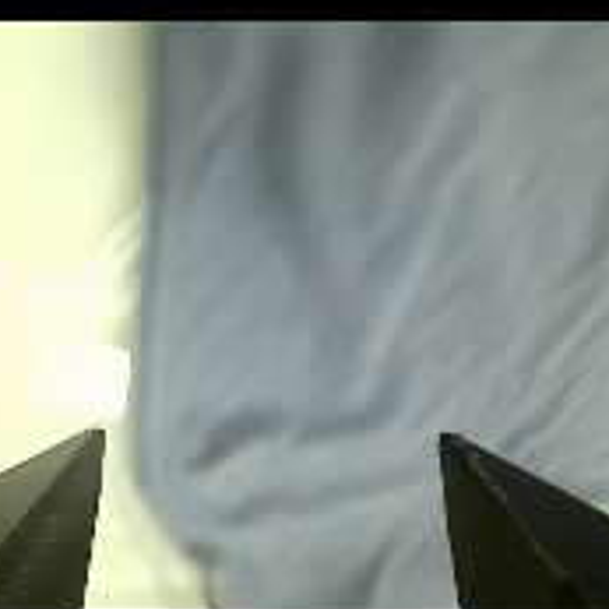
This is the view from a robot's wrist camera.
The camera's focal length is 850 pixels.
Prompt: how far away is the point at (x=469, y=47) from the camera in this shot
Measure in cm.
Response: 24.3 cm.

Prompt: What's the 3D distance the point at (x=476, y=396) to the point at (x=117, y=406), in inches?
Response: 5.9 in.

